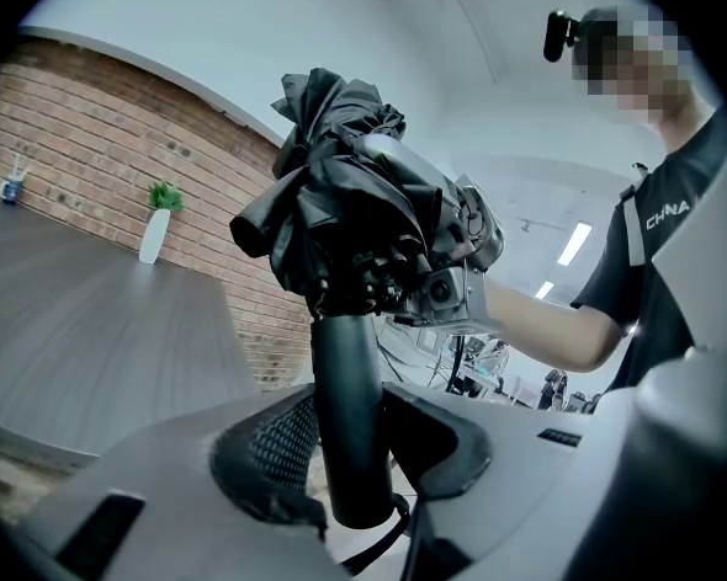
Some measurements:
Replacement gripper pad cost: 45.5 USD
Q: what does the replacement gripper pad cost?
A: The replacement gripper pad costs 45.5 USD.
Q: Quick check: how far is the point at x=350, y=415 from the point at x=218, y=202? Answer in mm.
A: Taking depth into account, the point at x=350, y=415 and the point at x=218, y=202 are 944mm apart.
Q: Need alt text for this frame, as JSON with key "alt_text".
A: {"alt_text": "Wrist camera view of a folded umbrella held near a gripper, with a person reaching in from the right and a plant on a table behind"}
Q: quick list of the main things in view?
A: umbrella, gripper, person, table, potted plant, wall, ceiling lights
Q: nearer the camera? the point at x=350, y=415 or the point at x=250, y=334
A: Weighing the point at x=350, y=415 against the point at x=250, y=334 for camera distance, the nearer is the point at x=350, y=415.
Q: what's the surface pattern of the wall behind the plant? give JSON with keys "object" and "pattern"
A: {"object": "wall", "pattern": "exposed brick"}
